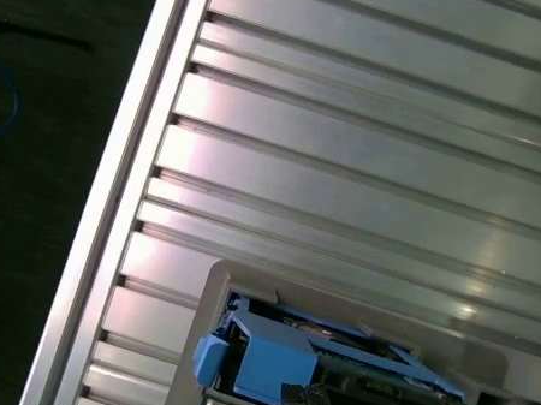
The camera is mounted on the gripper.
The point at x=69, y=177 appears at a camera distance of 1.125 m.
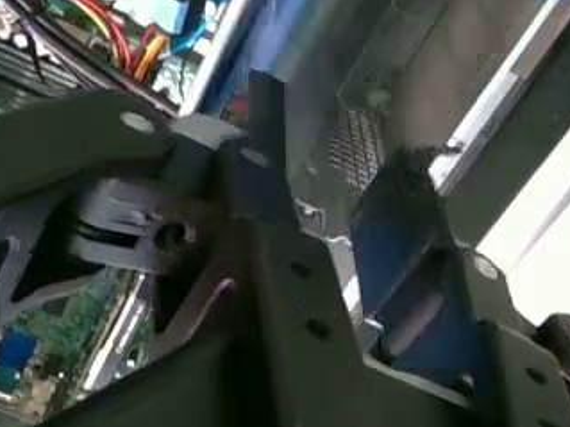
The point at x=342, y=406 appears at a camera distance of 0.073 m.
